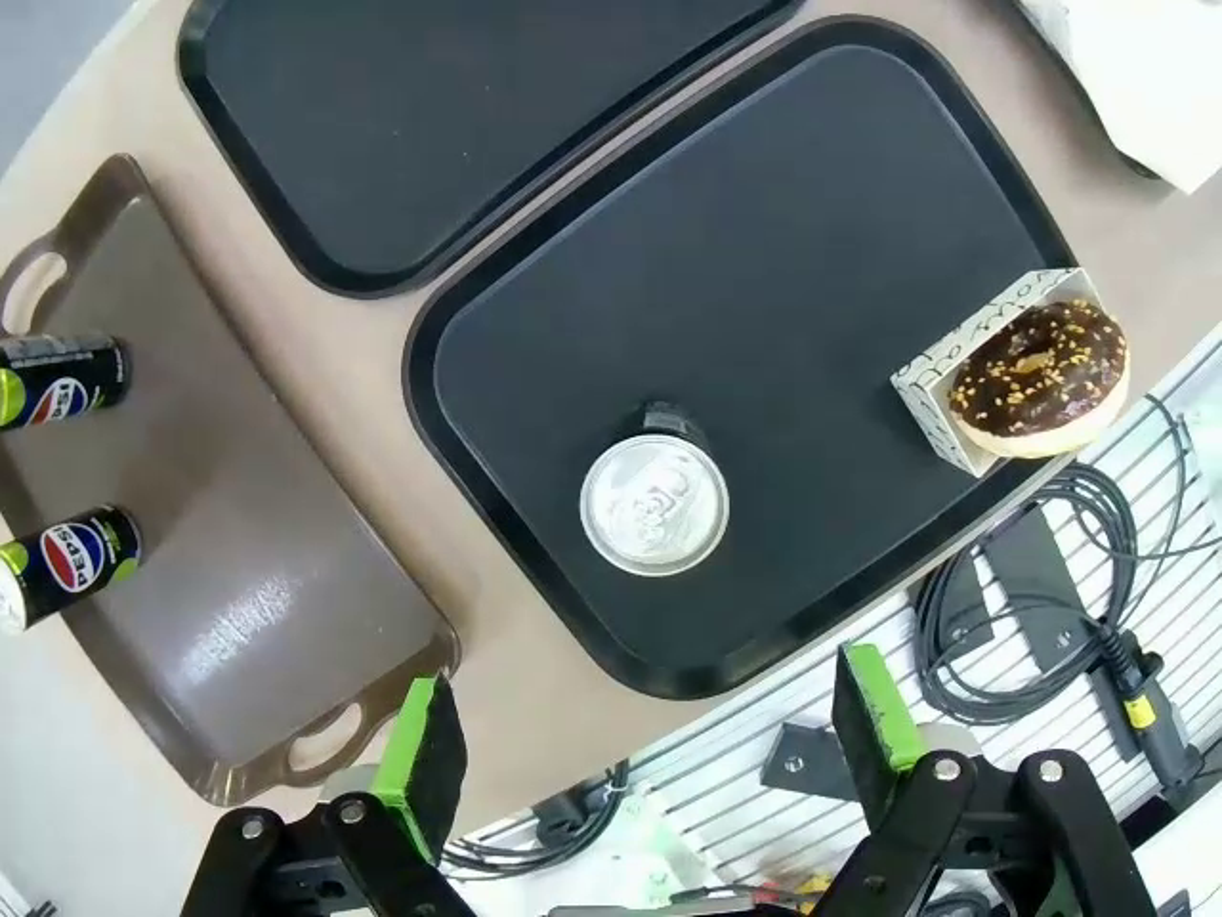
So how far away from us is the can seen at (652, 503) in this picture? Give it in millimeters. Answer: The can seen at (652, 503) sits about 252 millimeters away.
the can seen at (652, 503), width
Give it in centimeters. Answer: Approximately 5 centimeters.
